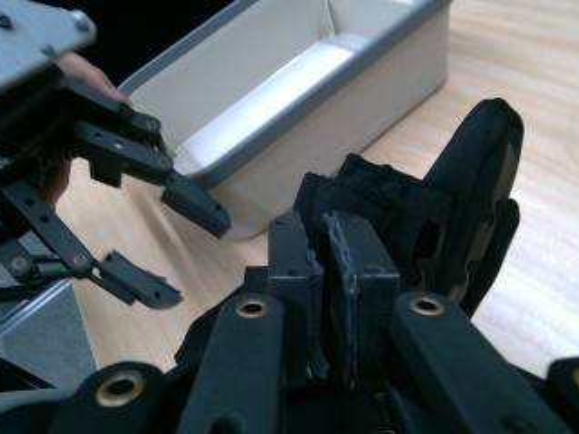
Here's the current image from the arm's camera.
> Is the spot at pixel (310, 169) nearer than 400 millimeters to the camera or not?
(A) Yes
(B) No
(A) Yes
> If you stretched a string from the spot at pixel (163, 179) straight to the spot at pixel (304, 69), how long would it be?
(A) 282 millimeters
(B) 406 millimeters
(A) 282 millimeters
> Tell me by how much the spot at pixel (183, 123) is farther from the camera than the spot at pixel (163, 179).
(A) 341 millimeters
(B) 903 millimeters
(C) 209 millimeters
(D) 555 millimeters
(C) 209 millimeters
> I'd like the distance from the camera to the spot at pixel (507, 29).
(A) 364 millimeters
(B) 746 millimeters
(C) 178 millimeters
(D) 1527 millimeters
(A) 364 millimeters
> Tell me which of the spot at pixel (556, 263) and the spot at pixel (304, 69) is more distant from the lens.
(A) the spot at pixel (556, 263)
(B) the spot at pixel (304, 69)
(B) the spot at pixel (304, 69)
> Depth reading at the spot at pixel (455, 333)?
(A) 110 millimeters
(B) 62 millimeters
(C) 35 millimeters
(B) 62 millimeters
